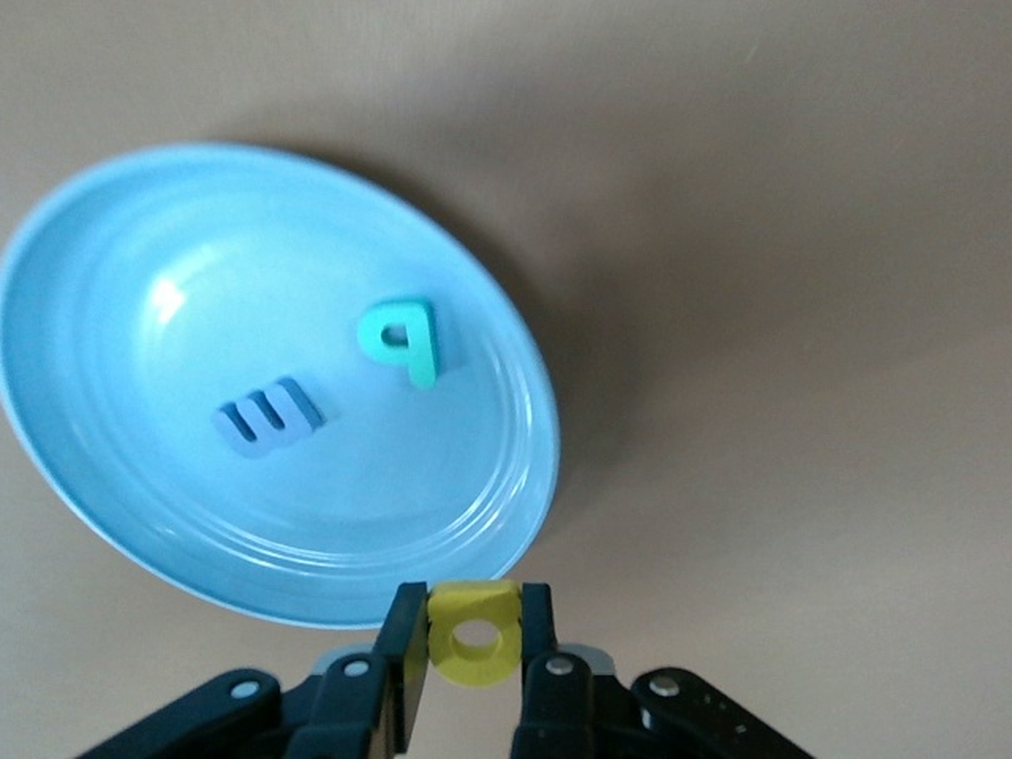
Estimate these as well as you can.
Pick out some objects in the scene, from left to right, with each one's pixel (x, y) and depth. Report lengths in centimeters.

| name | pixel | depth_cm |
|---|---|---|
| blue plate | [268, 380] | 22.6 |
| teal letter p | [400, 332] | 21.0 |

